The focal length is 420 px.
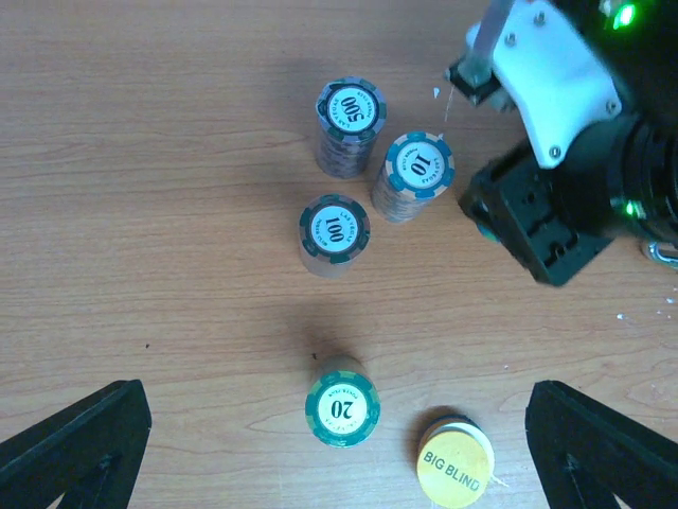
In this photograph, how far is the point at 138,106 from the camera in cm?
30.2

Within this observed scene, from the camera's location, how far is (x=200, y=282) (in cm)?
28.9

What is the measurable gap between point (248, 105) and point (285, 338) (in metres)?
0.17

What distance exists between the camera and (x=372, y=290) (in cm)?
29.5

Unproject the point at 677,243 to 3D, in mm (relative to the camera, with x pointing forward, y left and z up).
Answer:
(170, -142, 6)

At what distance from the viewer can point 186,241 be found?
29.2 cm

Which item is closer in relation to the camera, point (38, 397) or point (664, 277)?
point (38, 397)

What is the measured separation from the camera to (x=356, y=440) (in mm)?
217

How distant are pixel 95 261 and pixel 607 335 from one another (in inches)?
14.58

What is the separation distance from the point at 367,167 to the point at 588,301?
0.625 ft

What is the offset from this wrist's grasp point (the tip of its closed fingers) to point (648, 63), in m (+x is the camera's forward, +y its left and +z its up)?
(0.016, -0.084, 0.087)

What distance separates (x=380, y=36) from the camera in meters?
0.32

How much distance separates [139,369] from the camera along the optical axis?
0.28 meters

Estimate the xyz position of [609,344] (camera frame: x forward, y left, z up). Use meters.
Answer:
(0.299, -0.200, -0.064)

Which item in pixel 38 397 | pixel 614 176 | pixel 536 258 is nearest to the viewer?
pixel 614 176

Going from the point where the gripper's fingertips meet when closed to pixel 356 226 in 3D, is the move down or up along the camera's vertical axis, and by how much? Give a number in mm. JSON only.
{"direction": "up", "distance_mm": 51}

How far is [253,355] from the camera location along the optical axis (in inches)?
11.24

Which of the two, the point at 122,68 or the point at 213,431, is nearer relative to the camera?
the point at 213,431

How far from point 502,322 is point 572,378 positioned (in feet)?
0.21

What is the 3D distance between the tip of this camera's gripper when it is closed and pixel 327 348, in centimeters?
19.5

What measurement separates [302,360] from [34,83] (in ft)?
0.92

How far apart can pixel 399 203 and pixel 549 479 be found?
184 mm

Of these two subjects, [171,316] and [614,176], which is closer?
[614,176]

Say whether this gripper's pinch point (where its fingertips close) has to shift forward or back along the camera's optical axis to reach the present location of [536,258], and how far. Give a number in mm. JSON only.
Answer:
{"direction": "forward", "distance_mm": 111}

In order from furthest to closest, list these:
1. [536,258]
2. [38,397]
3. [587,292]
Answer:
[587,292], [38,397], [536,258]

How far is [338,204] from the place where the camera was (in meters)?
0.23

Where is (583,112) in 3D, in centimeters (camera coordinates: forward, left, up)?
(19.3, -11.7, 6.8)
